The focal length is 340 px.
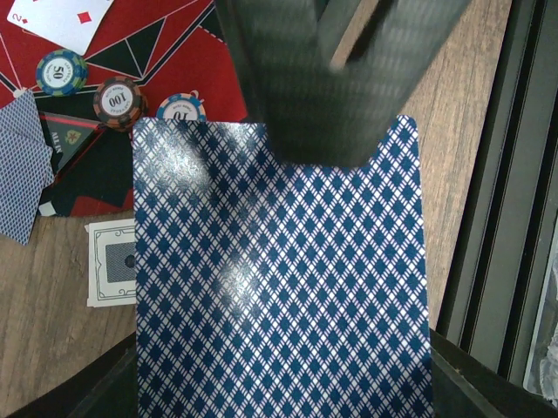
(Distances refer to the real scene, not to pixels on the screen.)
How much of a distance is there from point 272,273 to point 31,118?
1.018ft

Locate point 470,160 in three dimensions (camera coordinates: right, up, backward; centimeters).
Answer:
(14.5, 4.0, -26.2)

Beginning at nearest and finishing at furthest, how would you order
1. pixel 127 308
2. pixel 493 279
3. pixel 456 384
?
pixel 456 384 → pixel 493 279 → pixel 127 308

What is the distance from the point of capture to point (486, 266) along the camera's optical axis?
0.254 meters

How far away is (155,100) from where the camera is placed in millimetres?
286

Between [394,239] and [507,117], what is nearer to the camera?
[394,239]

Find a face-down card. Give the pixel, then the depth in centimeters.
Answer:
[22,165], 28.0 centimeters

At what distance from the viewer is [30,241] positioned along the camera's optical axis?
0.286 metres

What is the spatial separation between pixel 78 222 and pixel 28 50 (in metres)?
0.163

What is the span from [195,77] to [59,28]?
13.5cm

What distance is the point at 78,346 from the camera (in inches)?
10.76

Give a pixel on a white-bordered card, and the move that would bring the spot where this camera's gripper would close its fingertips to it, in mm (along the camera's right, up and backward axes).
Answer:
[113,274], offset (-128, -13, -161)

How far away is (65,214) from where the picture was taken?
283 millimetres

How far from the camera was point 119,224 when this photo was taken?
0.855 feet

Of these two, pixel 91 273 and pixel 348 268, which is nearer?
pixel 348 268

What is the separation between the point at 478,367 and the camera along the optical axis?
0.215 ft

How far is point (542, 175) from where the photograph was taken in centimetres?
25.8

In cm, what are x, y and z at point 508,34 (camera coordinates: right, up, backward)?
(18.4, 14.4, -27.4)
